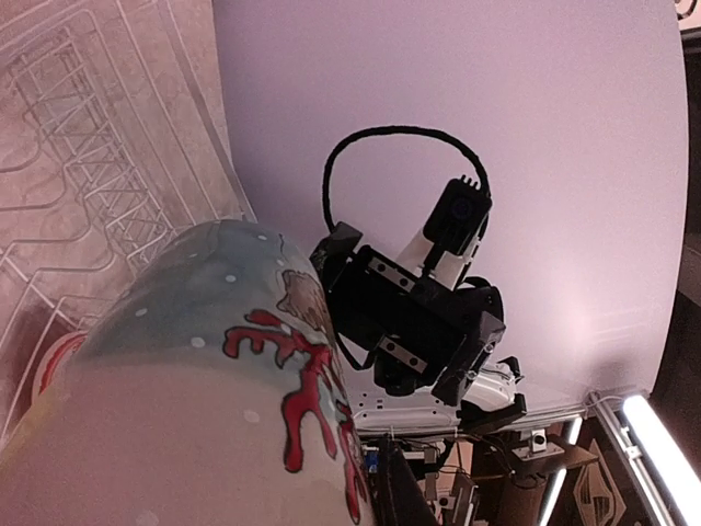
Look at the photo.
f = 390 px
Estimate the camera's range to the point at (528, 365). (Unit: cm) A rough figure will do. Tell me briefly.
The range from the camera to the point at (528, 365) is 79 centimetres.
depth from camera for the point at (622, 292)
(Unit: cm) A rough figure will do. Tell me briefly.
The estimated depth of the point at (622, 292) from the camera is 70 centimetres.
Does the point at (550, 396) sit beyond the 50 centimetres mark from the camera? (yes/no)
yes
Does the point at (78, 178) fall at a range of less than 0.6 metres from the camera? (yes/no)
yes
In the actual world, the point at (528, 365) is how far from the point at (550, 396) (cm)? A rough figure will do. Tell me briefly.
The distance from the point at (528, 365) to the point at (550, 396) is 12 centimetres.
